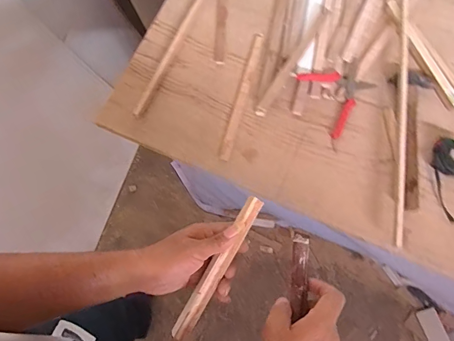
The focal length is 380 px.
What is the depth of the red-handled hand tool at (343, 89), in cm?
83.2
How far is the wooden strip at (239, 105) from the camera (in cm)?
85.5
